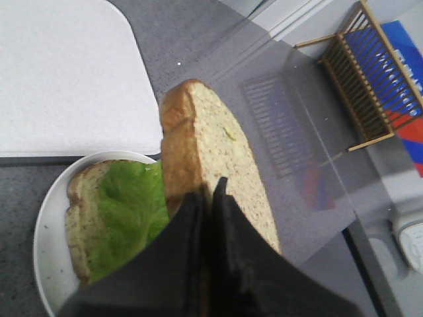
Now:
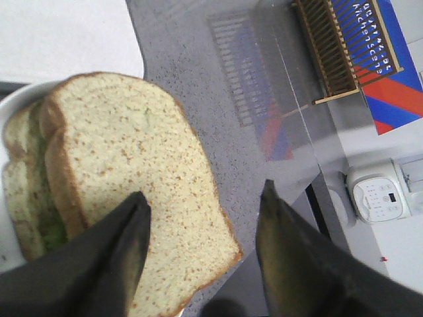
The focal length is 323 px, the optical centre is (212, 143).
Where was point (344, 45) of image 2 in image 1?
[371, 93]
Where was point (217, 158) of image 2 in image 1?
hidden
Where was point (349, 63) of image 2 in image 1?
[380, 109]
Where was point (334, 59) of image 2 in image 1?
[365, 106]
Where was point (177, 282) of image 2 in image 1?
hidden
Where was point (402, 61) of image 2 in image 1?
out of view
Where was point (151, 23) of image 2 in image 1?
hidden
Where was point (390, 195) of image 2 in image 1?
out of view
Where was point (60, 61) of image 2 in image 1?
[105, 137]
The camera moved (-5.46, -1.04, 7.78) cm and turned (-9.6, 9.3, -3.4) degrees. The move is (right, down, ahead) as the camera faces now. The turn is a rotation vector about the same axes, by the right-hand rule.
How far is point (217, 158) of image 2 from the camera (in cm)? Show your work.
Same point in image 1: hidden, so can't triangulate
Estimated depth ~ 42.6 cm
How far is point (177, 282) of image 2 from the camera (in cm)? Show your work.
Same point in image 1: hidden, so can't triangulate
Estimated depth ~ 18.7 cm
